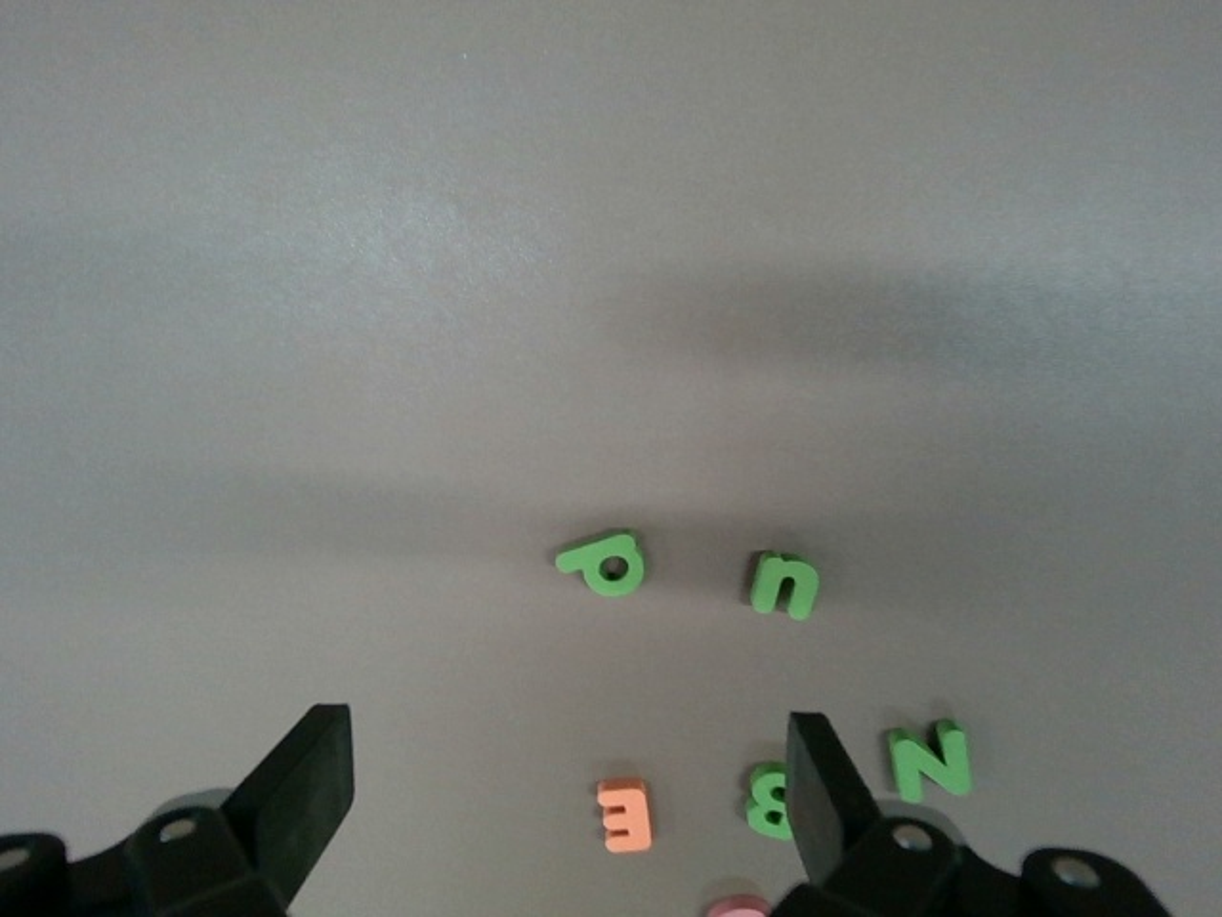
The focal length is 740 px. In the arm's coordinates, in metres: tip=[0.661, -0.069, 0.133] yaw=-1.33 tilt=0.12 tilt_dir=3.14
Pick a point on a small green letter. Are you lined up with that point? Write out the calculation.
Small green letter: at (608, 562)
Going straight down, the gripper lands at: (600, 556)
Error right in the picture ≈ 0.003 m
Error up in the picture ≈ -0.005 m
Picture right, in the arm's axes = (cos(yaw), sin(yaw)) = (cos(-1.33), sin(-1.33)) = (0.238, -0.971)
Picture up, in the arm's axes = (-sin(yaw), cos(yaw)) = (0.971, 0.238)
Move = error right × picture right + error up × picture up = 0.003 × (0.238, -0.971) + (-0.005) × (0.971, 0.238) = (-0.004, -0.004) m
New position = tip + move = (0.661, -0.069) + (-0.004, -0.004) = (0.657, -0.073) m
Distance to move = √((-0.004)² + (-0.004)²) = 0.006 m
Lined up (within 0.02 m)? 0.006 < 0.02, so yes
